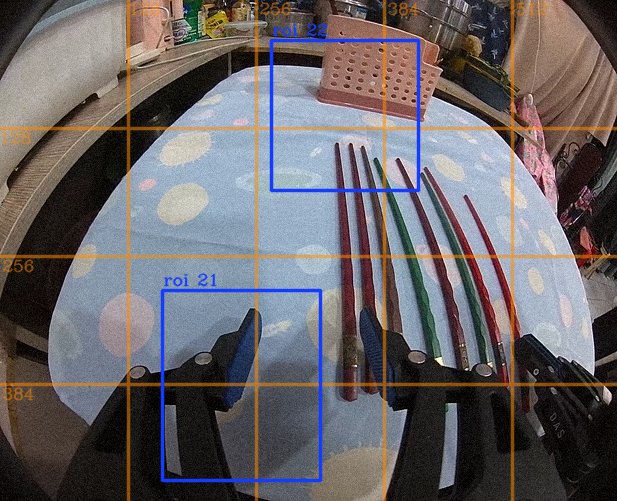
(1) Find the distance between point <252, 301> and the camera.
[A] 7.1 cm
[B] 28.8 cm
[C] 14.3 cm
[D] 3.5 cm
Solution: C
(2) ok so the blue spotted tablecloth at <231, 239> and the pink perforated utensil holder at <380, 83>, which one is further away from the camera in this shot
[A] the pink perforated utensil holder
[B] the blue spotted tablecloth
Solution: A
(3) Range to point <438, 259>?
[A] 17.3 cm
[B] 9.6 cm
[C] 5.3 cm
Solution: A
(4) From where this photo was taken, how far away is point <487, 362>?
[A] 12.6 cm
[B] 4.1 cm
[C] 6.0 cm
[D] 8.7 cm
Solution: A
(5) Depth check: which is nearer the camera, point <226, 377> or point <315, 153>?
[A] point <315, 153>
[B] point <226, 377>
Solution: B
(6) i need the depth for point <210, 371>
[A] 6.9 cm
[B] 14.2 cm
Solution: A
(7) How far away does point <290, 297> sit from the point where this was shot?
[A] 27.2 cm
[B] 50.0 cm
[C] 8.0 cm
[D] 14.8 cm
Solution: D
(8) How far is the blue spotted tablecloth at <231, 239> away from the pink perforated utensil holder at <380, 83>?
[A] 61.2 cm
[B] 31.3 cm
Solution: B
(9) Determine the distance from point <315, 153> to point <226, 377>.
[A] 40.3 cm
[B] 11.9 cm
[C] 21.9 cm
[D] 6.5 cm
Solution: C
